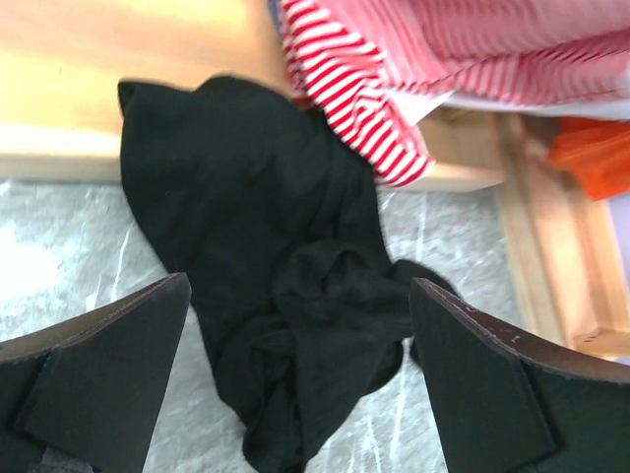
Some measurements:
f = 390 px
nearest fingertip candidate the striped cloth seen at (510,51) vs the orange garment seen at (592,148): the striped cloth
lateral correction for the black cloth seen at (250,201): left
TCP to the black cloth seen at (250,201) along tool axis: 0.123 m
